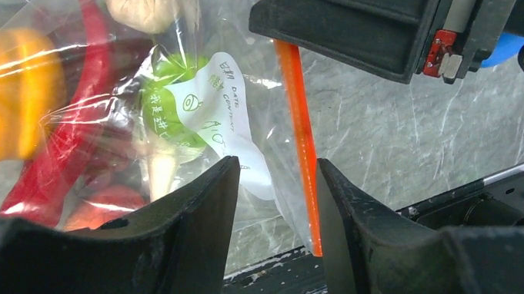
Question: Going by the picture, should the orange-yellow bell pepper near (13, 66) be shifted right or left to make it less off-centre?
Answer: right

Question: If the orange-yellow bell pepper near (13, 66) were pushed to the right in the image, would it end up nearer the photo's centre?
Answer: yes

